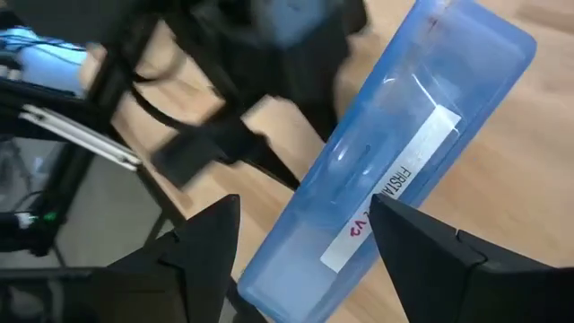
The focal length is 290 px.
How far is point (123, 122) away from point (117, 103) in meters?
0.025

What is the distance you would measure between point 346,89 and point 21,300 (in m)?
0.247

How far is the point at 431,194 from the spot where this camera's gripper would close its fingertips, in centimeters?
13.8

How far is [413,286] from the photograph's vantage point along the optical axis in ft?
0.276

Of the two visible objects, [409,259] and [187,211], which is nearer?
[409,259]

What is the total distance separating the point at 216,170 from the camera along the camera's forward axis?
0.315 meters

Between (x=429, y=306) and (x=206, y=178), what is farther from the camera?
(x=206, y=178)

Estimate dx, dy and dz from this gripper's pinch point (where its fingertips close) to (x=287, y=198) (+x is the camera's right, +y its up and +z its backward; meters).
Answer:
(-0.010, -0.015, -0.159)

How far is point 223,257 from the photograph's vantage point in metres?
0.083

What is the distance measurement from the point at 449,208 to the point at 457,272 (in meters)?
0.154

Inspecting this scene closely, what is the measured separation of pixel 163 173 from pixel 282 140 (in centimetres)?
14.9

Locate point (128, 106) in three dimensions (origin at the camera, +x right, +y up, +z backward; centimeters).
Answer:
(-21.1, 7.5, -38.8)

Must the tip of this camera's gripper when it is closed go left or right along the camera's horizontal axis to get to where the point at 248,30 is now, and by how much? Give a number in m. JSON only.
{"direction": "left", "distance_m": 0.027}

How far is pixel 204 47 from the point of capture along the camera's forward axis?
148 millimetres

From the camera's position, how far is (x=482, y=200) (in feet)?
0.637

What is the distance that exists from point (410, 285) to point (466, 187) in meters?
0.142

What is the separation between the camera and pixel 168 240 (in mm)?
69

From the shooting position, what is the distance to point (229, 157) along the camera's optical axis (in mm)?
166

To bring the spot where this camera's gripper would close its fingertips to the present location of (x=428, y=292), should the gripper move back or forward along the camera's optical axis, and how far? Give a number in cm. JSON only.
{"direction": "back", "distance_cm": 3.1}

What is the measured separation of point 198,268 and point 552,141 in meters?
0.221

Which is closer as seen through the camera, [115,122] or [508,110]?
[508,110]

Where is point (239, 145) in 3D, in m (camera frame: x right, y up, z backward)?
(-0.028, 0.010, -0.171)

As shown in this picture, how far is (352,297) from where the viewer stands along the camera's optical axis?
0.222m

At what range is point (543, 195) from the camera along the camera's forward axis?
0.179m

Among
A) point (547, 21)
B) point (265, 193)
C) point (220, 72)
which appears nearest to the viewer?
point (220, 72)

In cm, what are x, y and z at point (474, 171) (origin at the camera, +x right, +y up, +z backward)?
(12.9, -0.6, -19.8)

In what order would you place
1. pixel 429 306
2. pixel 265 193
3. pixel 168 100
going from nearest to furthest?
pixel 429 306 → pixel 265 193 → pixel 168 100
